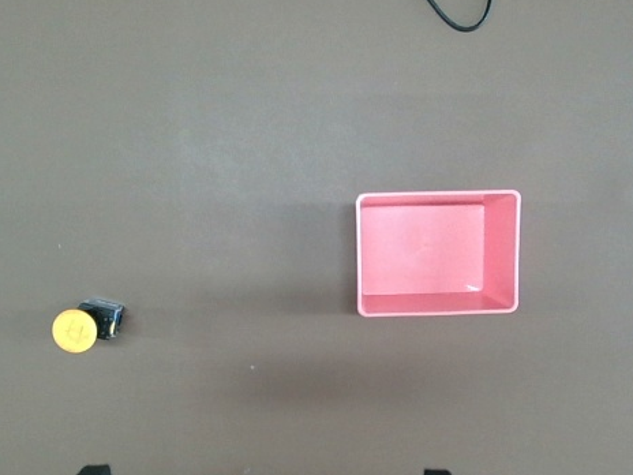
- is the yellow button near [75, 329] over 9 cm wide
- no
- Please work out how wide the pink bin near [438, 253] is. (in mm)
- I'd put it at 150 mm.
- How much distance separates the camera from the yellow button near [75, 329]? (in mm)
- It's about 460 mm away.
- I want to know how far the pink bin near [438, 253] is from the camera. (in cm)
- 53.4 cm.
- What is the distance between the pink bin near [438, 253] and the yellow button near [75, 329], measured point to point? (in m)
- Straight line: 0.351 m.
